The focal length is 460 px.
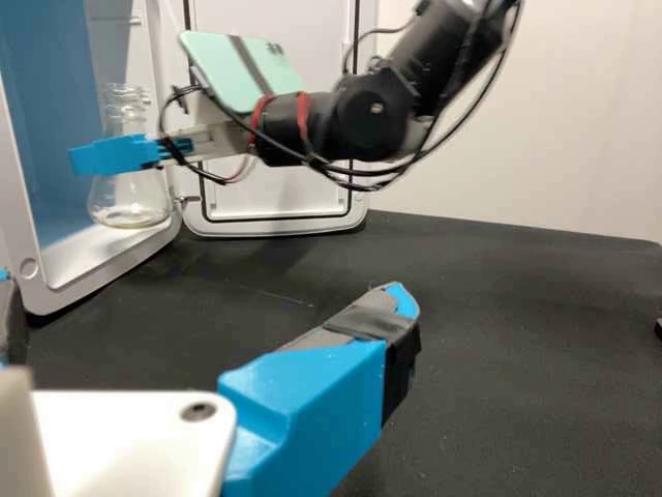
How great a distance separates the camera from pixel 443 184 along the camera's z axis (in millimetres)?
744

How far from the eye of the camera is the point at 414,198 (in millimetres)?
762

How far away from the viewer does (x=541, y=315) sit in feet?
1.561

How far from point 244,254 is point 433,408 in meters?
0.338

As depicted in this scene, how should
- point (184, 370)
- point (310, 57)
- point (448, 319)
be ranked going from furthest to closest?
point (310, 57) > point (448, 319) > point (184, 370)

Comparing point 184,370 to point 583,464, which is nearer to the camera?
point 583,464

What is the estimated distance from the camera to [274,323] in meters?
0.447

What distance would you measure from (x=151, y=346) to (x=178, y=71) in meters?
0.342

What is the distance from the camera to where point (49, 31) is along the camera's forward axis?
55.0 centimetres

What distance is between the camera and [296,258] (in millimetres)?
592

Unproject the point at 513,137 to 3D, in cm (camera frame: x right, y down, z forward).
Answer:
(27.5, -16.8, 69.5)

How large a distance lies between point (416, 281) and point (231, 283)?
0.702ft

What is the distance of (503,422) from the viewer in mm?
334

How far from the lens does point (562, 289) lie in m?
0.532

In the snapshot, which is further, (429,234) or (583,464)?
(429,234)

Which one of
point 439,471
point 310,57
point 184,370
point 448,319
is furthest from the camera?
point 310,57

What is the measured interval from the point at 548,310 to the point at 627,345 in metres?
0.076

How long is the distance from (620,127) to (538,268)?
0.253 m

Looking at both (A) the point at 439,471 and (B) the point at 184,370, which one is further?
(B) the point at 184,370

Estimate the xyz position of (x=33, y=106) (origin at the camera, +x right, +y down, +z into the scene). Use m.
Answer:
(-0.365, -0.178, 0.582)

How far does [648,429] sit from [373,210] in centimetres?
51.5

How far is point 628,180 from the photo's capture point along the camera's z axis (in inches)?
26.77

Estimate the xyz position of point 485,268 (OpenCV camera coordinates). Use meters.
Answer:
(0.196, 0.023, 0.580)
